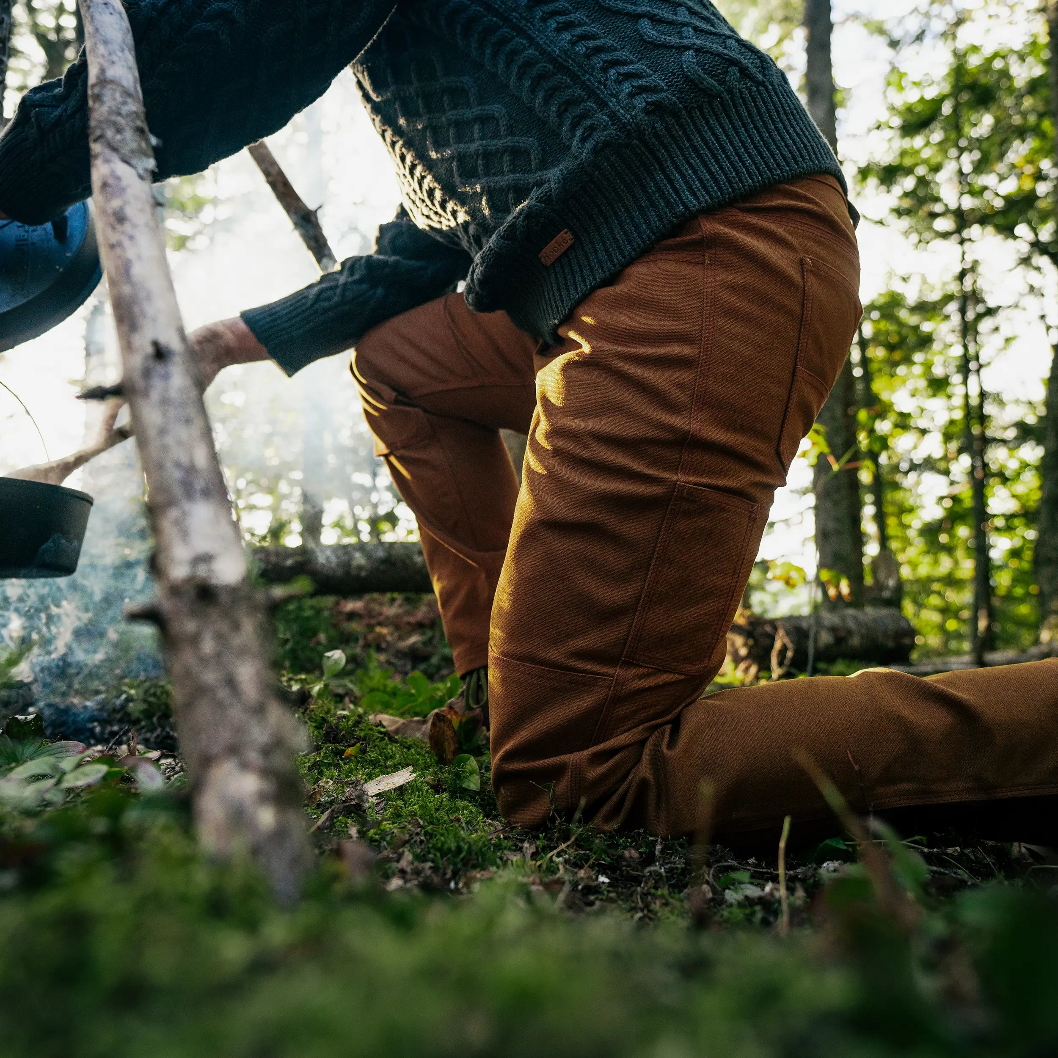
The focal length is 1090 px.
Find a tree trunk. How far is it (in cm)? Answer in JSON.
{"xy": [982, 530], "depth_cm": 387.6}
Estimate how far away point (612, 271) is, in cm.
134.0
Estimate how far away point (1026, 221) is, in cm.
472.5
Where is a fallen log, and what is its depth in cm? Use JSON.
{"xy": [830, 639], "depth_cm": 269.1}
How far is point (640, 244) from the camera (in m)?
1.326
